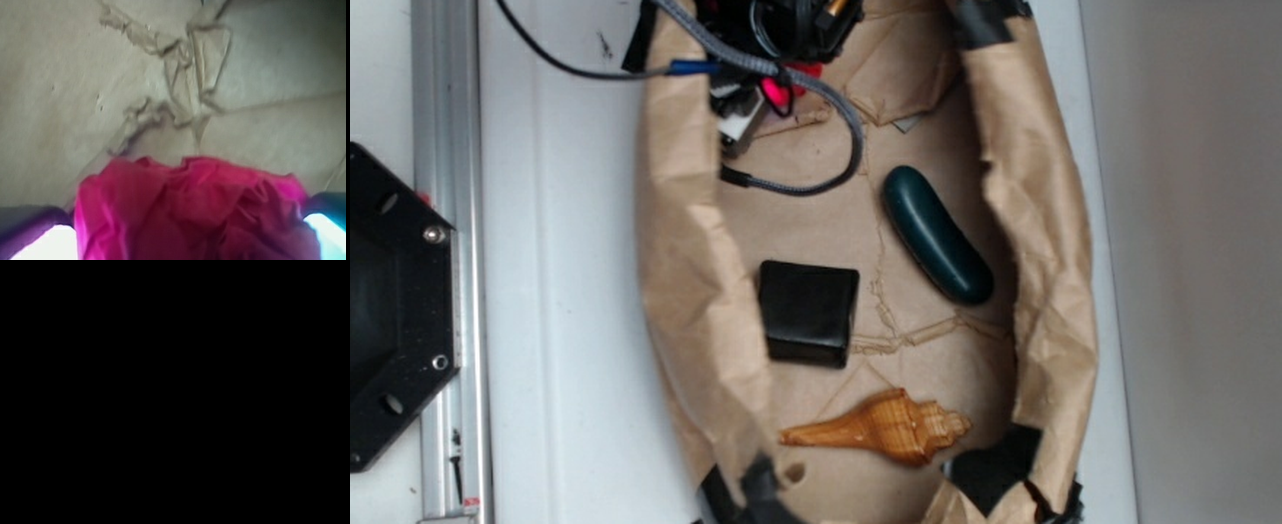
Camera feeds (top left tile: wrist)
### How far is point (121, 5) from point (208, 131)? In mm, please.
56 mm

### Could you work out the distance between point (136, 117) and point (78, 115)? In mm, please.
20 mm

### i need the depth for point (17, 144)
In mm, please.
98 mm

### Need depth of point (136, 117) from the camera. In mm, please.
99 mm

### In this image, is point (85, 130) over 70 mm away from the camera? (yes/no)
yes

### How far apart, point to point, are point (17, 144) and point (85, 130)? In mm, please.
25 mm

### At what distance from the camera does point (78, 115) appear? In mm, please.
100 mm

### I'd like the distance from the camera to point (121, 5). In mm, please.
103 mm

